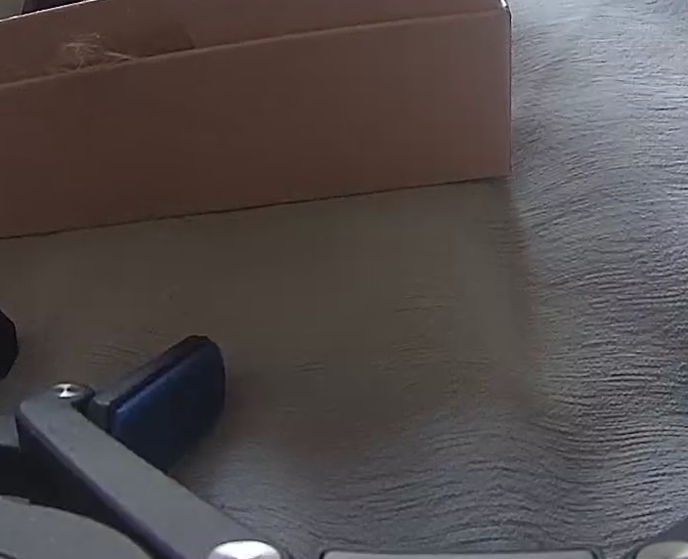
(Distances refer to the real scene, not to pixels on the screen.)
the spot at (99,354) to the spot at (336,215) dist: 74 mm.
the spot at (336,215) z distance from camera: 198 mm.
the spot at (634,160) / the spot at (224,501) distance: 141 mm.
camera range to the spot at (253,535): 67 mm.
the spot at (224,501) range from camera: 135 mm.
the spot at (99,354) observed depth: 170 mm.
